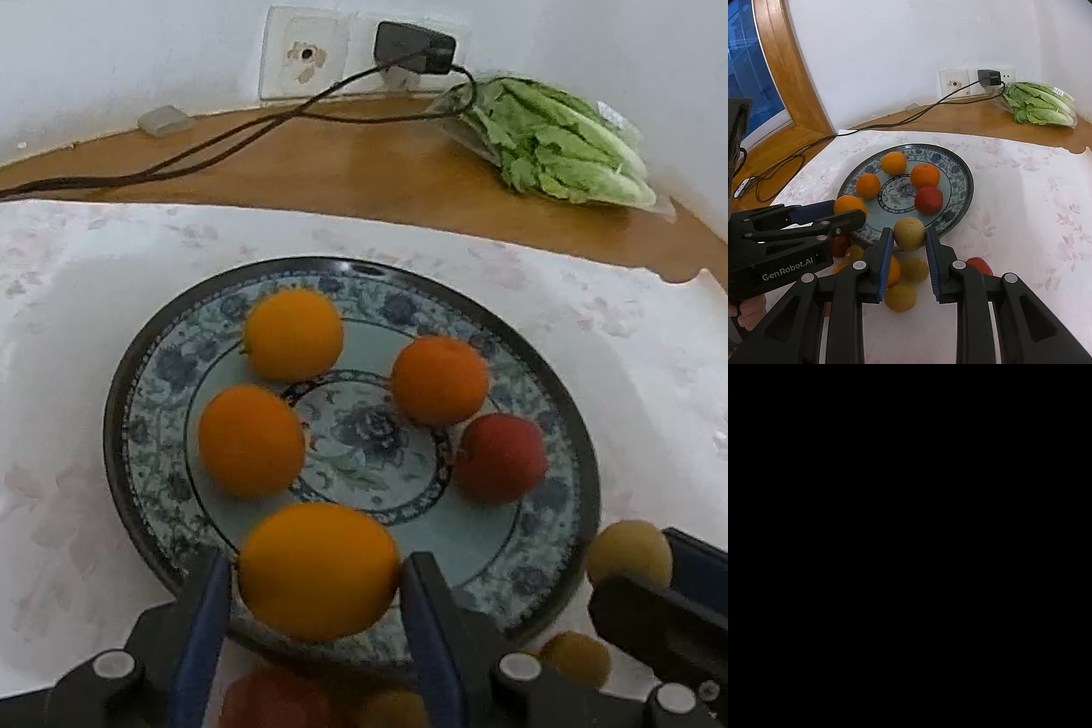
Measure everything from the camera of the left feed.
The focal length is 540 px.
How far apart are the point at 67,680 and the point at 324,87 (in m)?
0.49

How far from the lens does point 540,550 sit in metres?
0.17

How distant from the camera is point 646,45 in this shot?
1.652ft

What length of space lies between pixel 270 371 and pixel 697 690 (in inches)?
6.31

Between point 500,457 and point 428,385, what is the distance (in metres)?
0.04

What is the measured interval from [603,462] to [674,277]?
26.1cm

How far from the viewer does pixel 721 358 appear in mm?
306

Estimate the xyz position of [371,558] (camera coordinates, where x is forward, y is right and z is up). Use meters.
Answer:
(0.111, 0.002, -0.042)

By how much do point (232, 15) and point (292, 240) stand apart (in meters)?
0.23

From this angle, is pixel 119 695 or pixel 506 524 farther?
pixel 506 524

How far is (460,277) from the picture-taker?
0.952 ft

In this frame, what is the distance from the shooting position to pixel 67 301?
0.21 meters

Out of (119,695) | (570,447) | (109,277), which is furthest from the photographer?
(109,277)

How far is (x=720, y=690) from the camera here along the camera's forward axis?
0.251 feet

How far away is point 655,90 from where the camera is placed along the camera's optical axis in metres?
0.52

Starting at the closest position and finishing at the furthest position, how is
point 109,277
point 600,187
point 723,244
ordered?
point 109,277 < point 600,187 < point 723,244

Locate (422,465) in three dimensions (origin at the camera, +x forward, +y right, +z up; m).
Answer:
(0.188, 0.021, -0.036)

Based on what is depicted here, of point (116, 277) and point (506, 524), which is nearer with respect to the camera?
point (506, 524)

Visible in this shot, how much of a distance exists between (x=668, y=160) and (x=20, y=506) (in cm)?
70.4

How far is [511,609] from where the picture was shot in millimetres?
147

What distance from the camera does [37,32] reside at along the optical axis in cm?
25.6

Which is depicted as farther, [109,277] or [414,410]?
[109,277]

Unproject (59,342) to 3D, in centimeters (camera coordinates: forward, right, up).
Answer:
(19.3, -12.3, 1.2)
